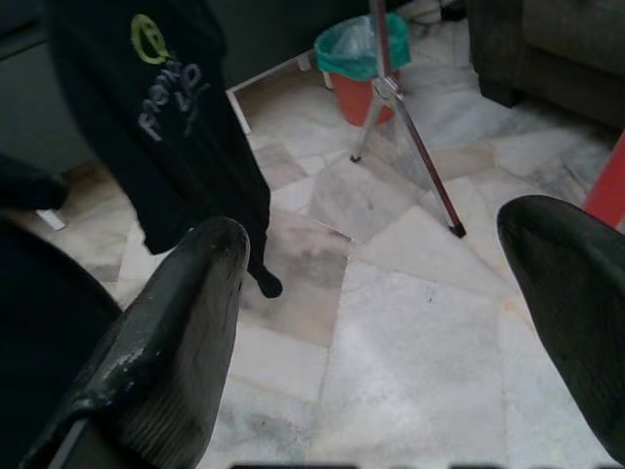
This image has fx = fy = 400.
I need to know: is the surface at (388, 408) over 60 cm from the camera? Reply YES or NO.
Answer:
YES
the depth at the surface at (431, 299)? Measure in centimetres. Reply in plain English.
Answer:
The surface at (431, 299) appears at a camera distance of 83.5 cm.
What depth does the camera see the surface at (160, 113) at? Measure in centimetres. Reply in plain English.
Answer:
From where the picture was taken, the surface at (160, 113) is about 50.4 cm away.
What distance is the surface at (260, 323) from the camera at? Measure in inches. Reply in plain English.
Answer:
The z-distance from the camera to the surface at (260, 323) is 35.3 in.
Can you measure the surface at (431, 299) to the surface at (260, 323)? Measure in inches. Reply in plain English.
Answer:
The vector from the surface at (431, 299) to the surface at (260, 323) has a length of 15.0 in.
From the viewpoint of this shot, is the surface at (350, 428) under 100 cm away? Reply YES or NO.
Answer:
YES
